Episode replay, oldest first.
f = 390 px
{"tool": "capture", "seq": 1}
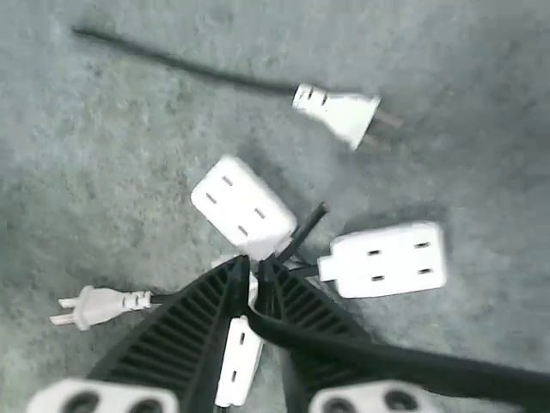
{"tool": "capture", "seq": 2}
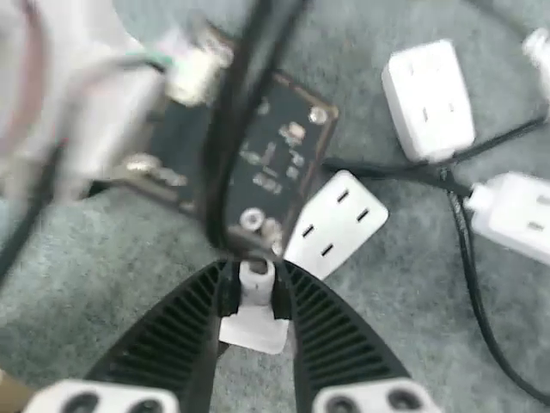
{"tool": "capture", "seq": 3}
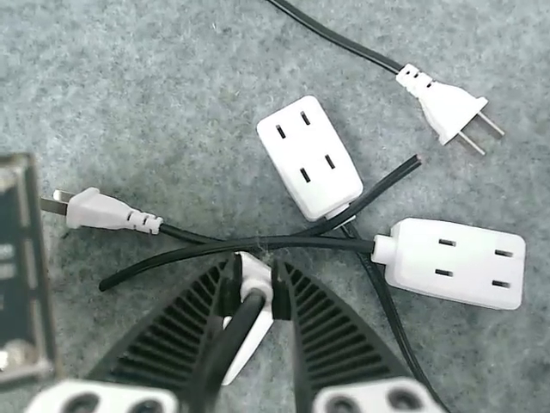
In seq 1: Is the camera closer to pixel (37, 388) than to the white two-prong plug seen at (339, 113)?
No.

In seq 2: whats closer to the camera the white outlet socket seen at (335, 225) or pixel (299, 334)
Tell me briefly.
Pixel (299, 334), it seems.

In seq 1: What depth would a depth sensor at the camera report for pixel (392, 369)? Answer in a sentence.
It's about 7.9 centimeters away.

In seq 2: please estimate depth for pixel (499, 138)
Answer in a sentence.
I'd estimate 19.0 centimeters.

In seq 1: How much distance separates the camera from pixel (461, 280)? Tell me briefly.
19.8 centimeters or so.

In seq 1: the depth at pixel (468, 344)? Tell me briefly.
Close to 20.1 centimeters.

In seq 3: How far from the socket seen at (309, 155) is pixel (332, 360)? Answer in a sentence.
I get 9.7 centimeters.

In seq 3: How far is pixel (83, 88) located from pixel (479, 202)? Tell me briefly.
Just about 20.4 centimeters.

